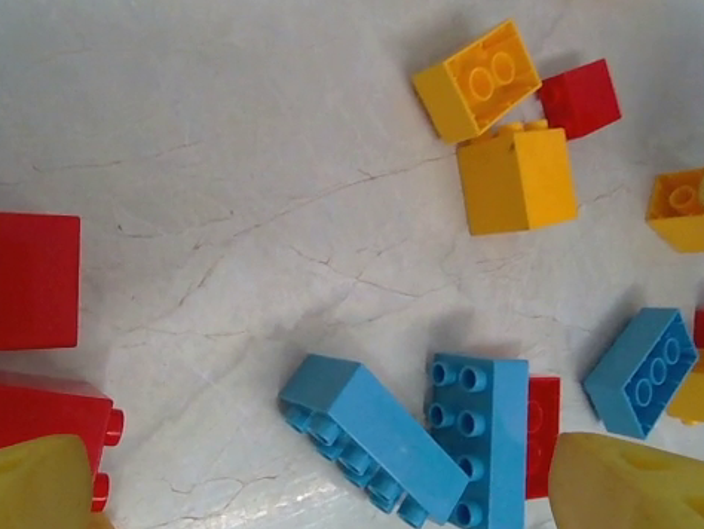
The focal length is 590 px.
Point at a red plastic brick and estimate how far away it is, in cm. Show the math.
Location: (578, 98)
Edges: (569, 72), (591, 132)
Span in pixels = √((591 − 569)² + (132 − 72)²) = 64 px
Physical span ≈ 3.0 cm
Depth = focal length × physical span / span in pixels = 590 × 3.0 / 64 = 27.7 cm
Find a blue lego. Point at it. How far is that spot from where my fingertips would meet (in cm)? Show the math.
Where the fingertips would meet: pixel (318, 466), depth ≈ 9.3 cm
Blue lego: pixel (333, 400), depth ≈ 17.6 cm
Ahead = object depth − fingertip depth = 17.6 − 9.3 = 8.3 cm
Right of the fingertips ≈ 0.5 cm
Down from the fingertips ≈ 1.2 cm
Distance = √(ahead² + right² + down²) = √(8.3² + 0.5² + 1.2²) = 8.4 cm
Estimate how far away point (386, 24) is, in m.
0.236
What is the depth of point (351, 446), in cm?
18.5
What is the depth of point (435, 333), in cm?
23.9
